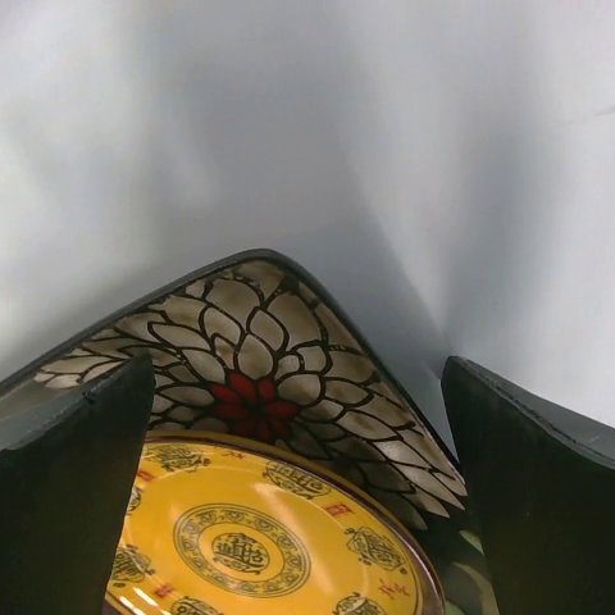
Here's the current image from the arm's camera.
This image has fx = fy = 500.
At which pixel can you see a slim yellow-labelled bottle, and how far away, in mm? I can't find the slim yellow-labelled bottle in this picture.
Locate a plate with one point. 258,513
